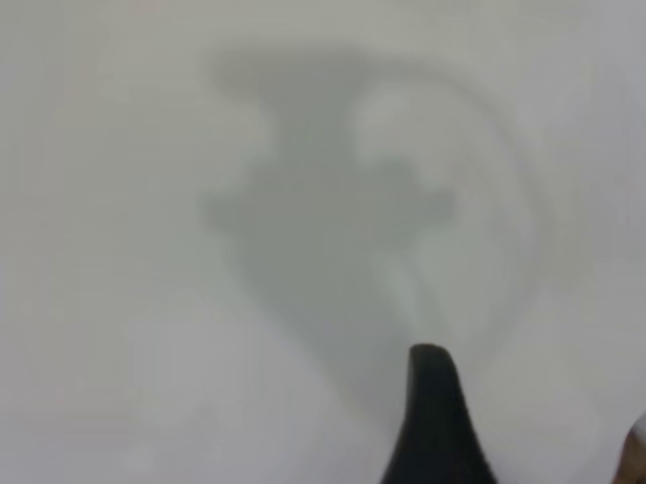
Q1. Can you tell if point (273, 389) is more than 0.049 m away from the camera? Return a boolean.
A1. True

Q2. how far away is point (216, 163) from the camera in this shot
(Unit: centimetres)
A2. 41.1 cm.

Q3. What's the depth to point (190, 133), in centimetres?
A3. 40.6 cm.

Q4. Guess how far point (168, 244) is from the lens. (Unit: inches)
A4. 16.9 in.

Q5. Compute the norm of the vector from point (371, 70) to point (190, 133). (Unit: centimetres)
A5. 12.4 cm.

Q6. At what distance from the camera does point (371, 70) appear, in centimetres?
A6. 39.3 cm.

